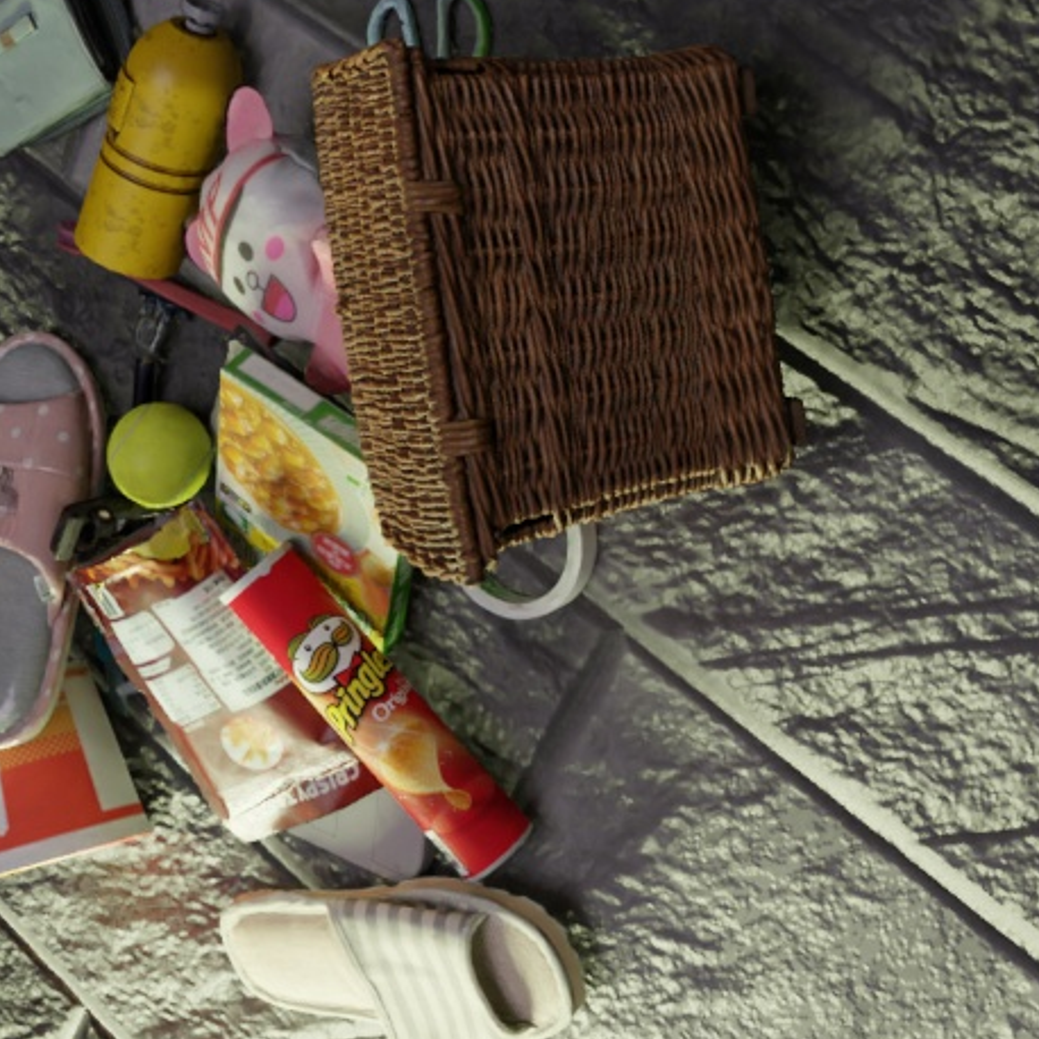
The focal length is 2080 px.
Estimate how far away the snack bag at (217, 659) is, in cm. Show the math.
Edges: (139, 539), (312, 821)
Physical size across the line of sight ≈ 20.0 cm
Size in the image = √((312 − 139)² + (821 − 539)²) = 331 px
Depth = focal length × physical size / size in the image = 2080 × 20.0 / 331 = 125.7 cm
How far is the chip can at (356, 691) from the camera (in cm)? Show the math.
Edges: (254, 565), (505, 862)
Physical size across the line of sight ≈ 22.2 cm
Size in the image = √((505 − 254)² + (862 − 565)²) = 389 px
Depth = focal length × physical size / size in the image = 2080 × 22.2 / 389 = 118.7 cm
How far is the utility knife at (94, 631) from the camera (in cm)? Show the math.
Edges: (108, 492), (129, 698)
Physical size across the line of sight ≈ 13.8 cm
Size in the image = √((129 − 108)² + (698 − 492)²) = 207 px
Depth = focal length × physical size / size in the image = 2080 × 13.8 / 207 = 138.7 cm
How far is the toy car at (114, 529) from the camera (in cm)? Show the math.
Edges: (54, 554), (172, 507)
Physical size across the line of sight ≈ 8.0 cm
Size in the image = √((172 − 54)² + (554 − 507)²) = 127 px
Depth = focal length × physical size / size in the image = 2080 × 8.0 / 127 = 131.0 cm
